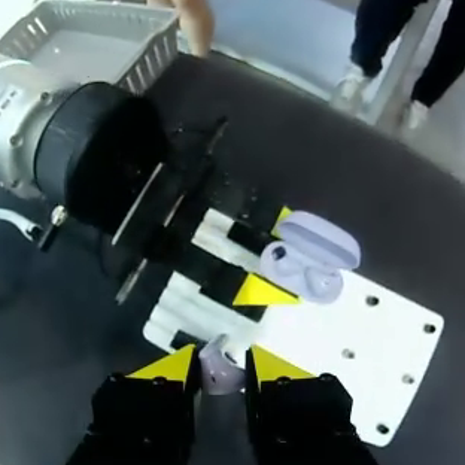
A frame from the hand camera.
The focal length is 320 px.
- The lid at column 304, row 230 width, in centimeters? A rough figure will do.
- ~2 centimeters.
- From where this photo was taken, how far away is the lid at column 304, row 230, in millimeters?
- ~160 millimeters.
